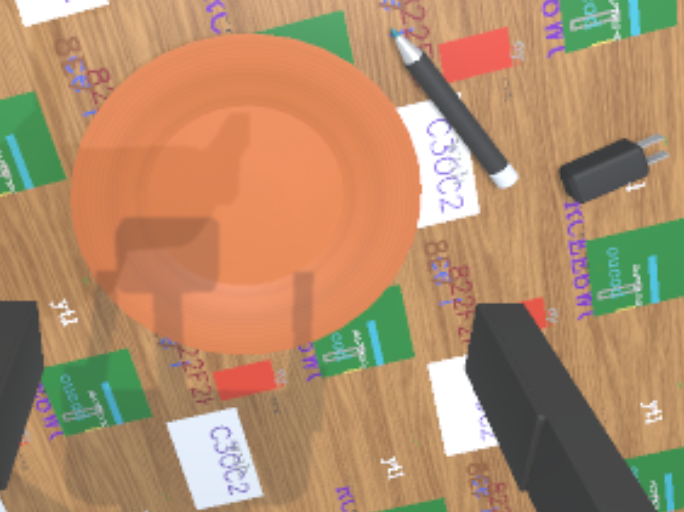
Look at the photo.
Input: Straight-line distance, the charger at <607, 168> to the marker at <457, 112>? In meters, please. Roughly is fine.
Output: 0.10 m
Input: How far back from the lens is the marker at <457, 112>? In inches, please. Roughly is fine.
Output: 17 in
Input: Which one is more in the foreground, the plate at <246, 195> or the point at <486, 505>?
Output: the plate at <246, 195>
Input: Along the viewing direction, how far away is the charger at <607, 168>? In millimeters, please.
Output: 468 mm
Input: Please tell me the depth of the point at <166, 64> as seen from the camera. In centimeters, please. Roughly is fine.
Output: 39 cm
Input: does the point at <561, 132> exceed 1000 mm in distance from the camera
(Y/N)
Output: N
